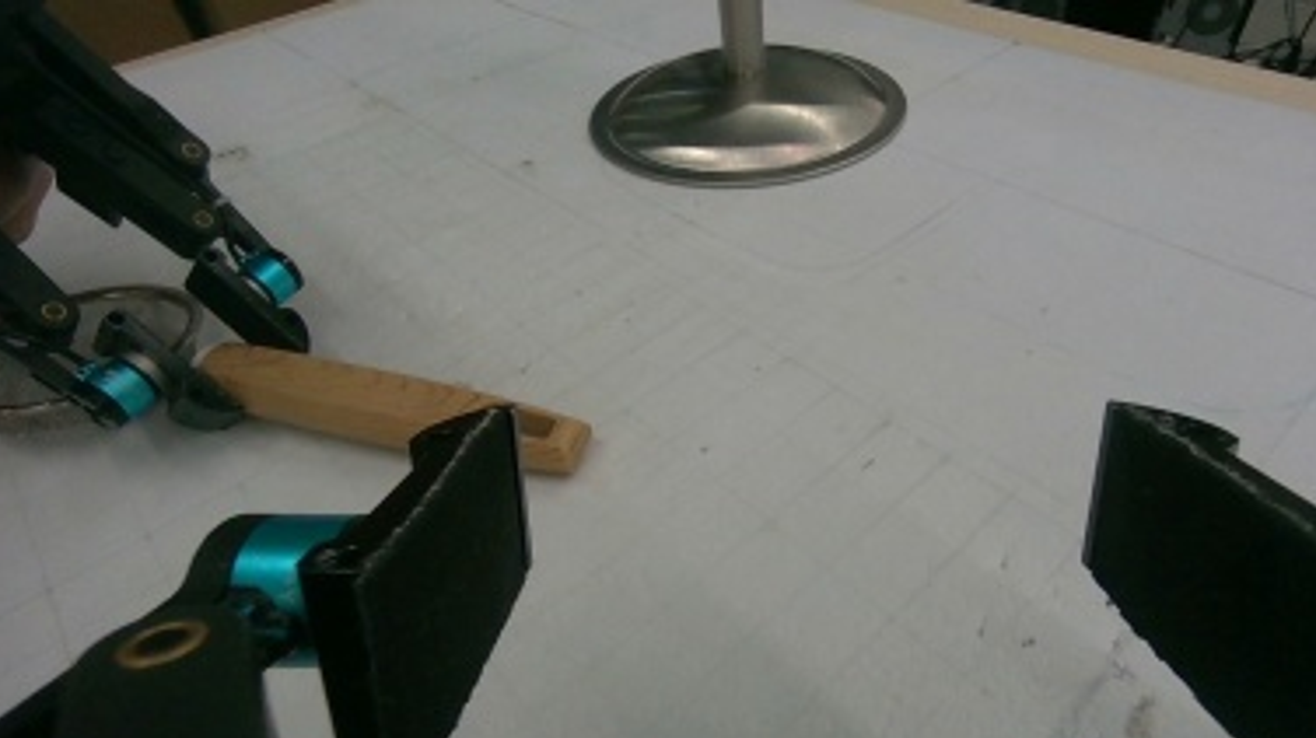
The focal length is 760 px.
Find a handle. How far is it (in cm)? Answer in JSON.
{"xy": [344, 400], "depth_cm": 21.2}
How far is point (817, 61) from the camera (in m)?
0.36
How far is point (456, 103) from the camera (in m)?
0.39
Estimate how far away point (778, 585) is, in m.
0.18
